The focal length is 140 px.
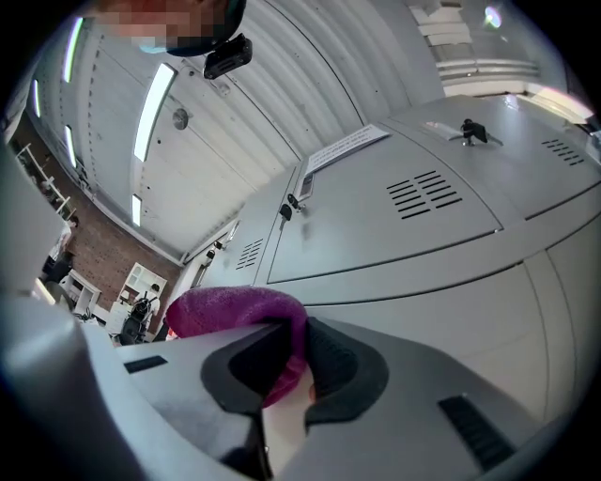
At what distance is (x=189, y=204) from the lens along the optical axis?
202.8 cm

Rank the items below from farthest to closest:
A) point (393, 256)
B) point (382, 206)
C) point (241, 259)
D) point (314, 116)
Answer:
point (314, 116) → point (241, 259) → point (382, 206) → point (393, 256)

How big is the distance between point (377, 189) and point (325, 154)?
0.258m

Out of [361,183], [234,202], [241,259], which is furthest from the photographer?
[234,202]

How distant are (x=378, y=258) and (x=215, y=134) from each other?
187.5cm

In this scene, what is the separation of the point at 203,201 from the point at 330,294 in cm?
252.9

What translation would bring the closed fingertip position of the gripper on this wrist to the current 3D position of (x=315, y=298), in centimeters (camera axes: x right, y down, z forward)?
(2.2, -0.1, 2.5)

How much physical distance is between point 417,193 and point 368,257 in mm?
92

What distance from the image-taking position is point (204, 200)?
1947mm

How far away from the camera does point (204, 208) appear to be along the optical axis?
2.080 m

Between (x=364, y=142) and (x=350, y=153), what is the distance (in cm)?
4.8

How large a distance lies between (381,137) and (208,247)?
321.5 cm

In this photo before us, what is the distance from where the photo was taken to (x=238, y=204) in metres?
1.967

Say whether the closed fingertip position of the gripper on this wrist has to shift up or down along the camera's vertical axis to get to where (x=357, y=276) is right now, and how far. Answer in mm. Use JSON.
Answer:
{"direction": "up", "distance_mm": 25}

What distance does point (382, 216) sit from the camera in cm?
13.5

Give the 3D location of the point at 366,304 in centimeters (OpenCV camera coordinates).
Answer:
(5.2, 4.7, 9.9)

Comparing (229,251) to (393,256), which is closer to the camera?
(393,256)

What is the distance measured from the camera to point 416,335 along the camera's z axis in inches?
2.60

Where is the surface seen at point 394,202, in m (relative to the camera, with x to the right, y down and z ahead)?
(0.104, -0.046, 0.135)

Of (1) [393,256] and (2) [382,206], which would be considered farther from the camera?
(2) [382,206]

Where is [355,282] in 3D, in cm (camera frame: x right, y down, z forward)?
(4.8, 3.3, 11.6)

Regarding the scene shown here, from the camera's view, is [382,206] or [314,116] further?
[314,116]

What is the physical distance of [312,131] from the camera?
1.147 metres

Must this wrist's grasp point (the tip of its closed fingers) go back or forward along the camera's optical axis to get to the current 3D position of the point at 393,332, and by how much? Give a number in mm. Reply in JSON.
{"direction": "back", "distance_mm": 30}

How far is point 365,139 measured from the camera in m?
0.264

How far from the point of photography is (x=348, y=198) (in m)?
0.187

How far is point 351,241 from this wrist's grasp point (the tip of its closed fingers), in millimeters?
91
